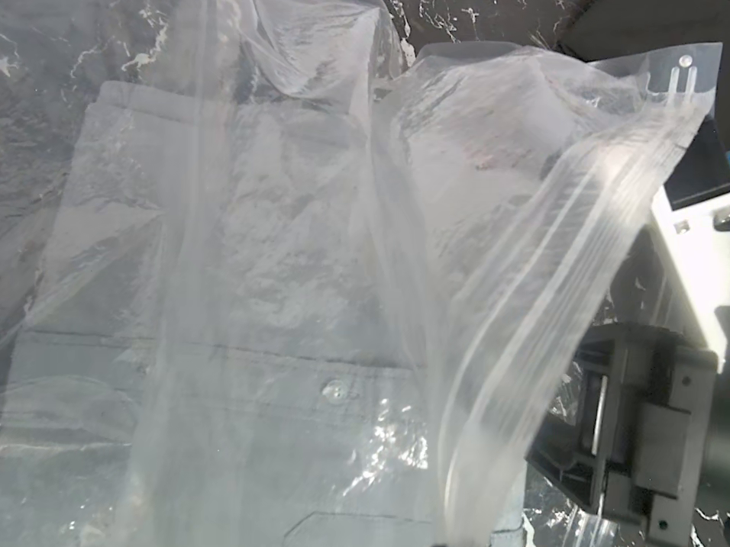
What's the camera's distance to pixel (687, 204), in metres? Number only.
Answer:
0.199
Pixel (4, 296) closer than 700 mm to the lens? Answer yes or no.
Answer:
Yes
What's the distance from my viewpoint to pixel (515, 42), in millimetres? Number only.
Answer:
448
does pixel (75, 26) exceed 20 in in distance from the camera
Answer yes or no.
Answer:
No
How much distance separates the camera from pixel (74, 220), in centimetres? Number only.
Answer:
33.7
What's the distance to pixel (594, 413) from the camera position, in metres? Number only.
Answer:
0.189
